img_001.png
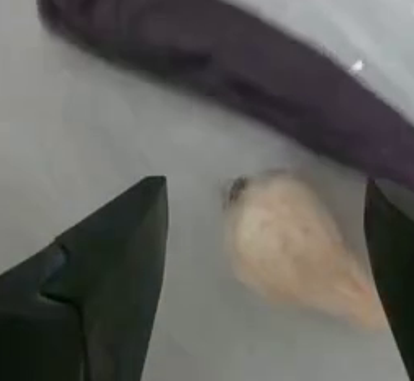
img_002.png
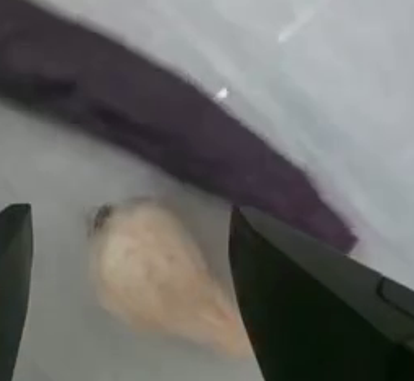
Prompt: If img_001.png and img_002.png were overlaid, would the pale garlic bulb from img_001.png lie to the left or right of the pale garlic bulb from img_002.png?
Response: Right

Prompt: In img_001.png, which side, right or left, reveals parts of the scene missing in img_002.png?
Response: Left

